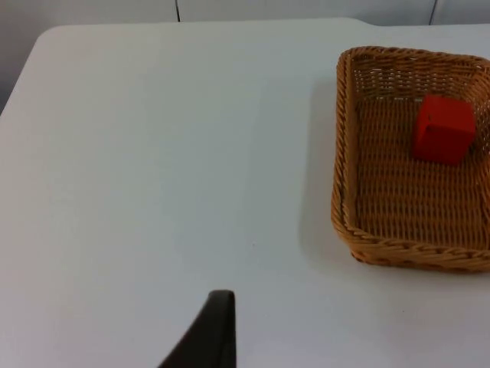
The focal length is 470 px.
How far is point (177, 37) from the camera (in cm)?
72.5
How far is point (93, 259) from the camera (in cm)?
46.7
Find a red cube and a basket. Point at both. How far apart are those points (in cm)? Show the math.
Red cube: at (445, 126), depth ≈ 48.4 cm
Basket: at (406, 211), depth ≈ 48.5 cm
Offset in the image plane ≈ 9.5 cm
Depth offset = 48.5 - 48.4 = 0.1 cm
Total distance = √(offset in the image plane² + depth offset²) = √(9.5² + 0.1²) = 9.5 cm
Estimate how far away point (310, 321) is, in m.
0.421
